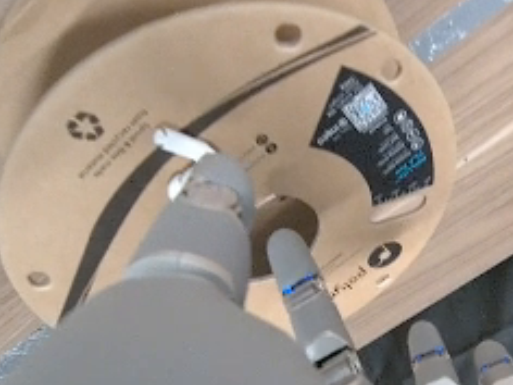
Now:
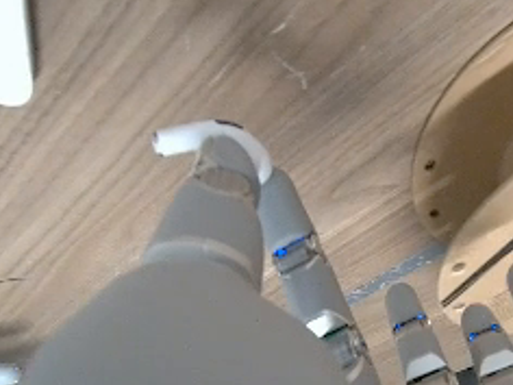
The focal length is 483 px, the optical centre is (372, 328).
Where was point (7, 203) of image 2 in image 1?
out of view
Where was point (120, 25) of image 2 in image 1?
out of view
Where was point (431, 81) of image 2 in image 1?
out of view
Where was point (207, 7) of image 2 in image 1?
out of view
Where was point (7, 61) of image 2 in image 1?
out of view
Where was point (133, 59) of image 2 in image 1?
out of view
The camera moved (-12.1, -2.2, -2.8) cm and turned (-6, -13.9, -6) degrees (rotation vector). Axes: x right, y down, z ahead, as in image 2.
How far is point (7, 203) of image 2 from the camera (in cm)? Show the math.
Match in image 1: out of view, so can't triangulate
Depth ≈ 23.8 cm
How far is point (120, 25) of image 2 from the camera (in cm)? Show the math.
Match in image 1: out of view, so can't triangulate
Depth ≈ 17.6 cm
